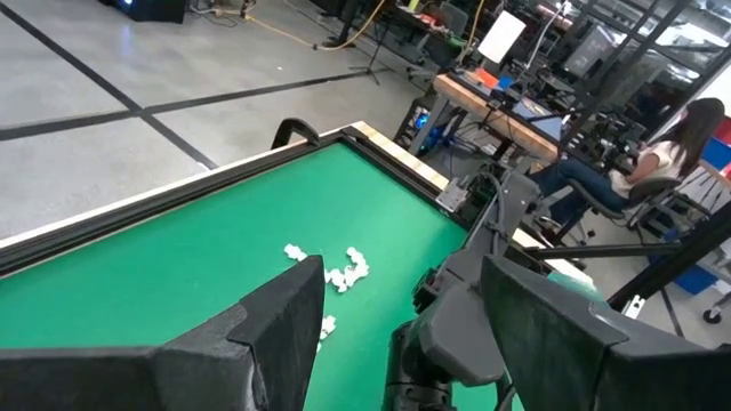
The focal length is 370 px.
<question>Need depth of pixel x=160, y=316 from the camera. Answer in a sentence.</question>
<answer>In this image, the depth of pixel x=160, y=316 is roughly 41.4 cm.</answer>
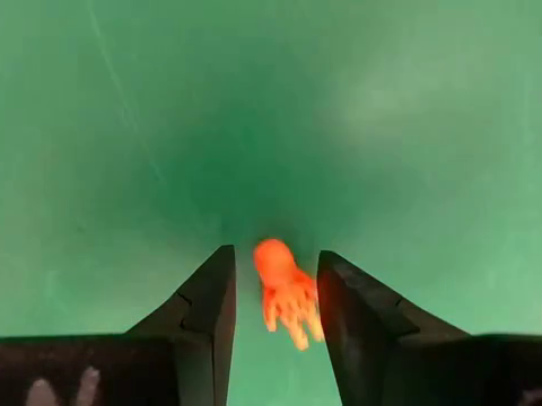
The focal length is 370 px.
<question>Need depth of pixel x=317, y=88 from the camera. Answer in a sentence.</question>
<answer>In this image, the depth of pixel x=317, y=88 is roughly 10.9 cm.</answer>
